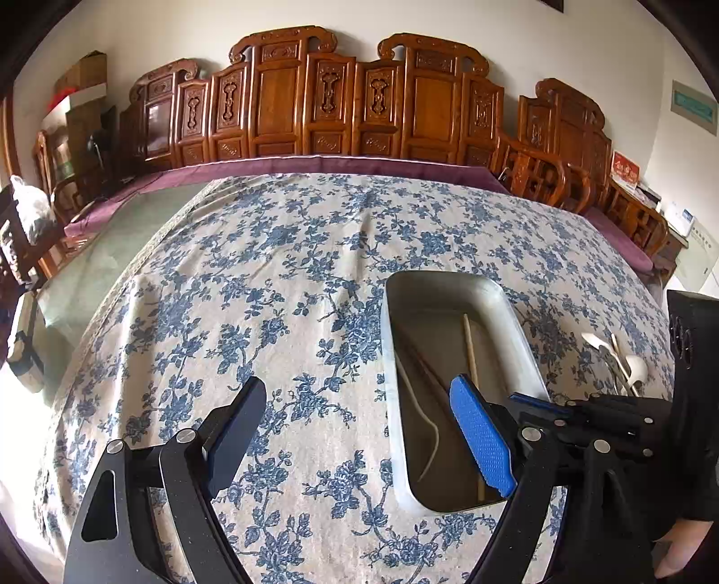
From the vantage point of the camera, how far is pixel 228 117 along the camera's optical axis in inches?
38.92

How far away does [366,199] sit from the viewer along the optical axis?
1.610 feet

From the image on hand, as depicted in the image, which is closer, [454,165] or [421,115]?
[421,115]

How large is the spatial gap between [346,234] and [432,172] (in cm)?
78.2

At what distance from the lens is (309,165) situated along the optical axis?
3.164 feet

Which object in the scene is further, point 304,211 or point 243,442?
point 304,211

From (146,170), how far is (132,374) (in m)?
1.554

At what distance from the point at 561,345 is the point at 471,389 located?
0.872ft

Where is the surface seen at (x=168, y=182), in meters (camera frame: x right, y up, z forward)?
(-0.850, 0.550, 0.929)

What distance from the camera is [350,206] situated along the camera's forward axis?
1.553 feet

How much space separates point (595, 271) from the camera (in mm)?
402

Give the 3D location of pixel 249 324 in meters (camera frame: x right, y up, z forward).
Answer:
(-0.115, -0.020, 0.275)

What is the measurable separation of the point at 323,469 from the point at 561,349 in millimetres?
295

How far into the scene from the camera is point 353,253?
368mm

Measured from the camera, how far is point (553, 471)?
0.052 meters

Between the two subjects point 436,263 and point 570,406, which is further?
point 436,263

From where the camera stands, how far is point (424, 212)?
47.5 centimetres
